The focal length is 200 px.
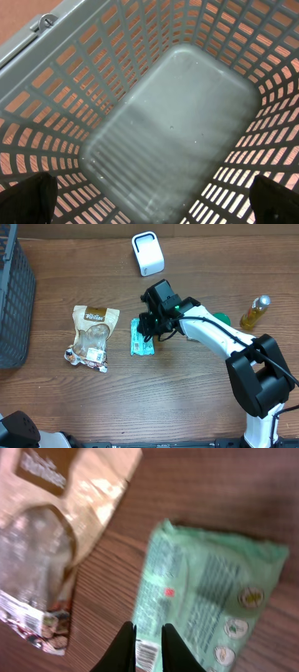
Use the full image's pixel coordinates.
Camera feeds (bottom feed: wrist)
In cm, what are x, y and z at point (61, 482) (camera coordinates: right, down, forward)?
(-7.1, -6.3, 16.5)

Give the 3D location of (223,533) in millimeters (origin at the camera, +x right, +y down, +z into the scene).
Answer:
(48, -17, 130)

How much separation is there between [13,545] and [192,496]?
163 millimetres

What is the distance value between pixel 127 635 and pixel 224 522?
0.305 feet

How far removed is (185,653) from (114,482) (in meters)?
0.137

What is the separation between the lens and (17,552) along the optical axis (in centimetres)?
18.5

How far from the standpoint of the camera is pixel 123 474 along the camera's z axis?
158 millimetres

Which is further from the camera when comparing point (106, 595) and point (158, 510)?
point (106, 595)

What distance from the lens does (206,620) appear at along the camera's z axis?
120mm

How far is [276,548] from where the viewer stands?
0.112 metres

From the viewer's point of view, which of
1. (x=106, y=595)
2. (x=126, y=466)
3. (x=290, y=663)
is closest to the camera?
(x=290, y=663)

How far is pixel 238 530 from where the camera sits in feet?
0.411

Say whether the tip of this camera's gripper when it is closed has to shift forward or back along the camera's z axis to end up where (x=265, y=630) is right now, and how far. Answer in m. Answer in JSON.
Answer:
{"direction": "forward", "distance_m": 0.028}

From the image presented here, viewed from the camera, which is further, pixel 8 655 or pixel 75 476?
pixel 8 655

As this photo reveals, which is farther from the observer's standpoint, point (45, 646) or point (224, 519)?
point (45, 646)

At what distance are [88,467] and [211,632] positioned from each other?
149 mm

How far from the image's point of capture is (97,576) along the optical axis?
0.190m

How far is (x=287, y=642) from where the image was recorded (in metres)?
0.118

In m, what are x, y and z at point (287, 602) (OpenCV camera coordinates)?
(0.081, 0.025, 0.116)

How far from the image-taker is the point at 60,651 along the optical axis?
221 mm

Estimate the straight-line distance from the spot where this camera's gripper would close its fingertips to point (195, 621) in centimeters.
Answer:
3.8

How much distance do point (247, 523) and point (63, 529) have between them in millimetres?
136

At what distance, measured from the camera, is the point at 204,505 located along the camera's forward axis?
0.439 feet

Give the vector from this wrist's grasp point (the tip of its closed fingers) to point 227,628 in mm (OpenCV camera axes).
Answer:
(43, 5, 21)

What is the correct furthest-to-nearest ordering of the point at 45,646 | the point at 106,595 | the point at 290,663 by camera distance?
the point at 45,646, the point at 106,595, the point at 290,663

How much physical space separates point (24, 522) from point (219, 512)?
165 mm

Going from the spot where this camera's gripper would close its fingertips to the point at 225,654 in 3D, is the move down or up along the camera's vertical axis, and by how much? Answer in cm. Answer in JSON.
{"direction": "down", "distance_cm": 2.3}
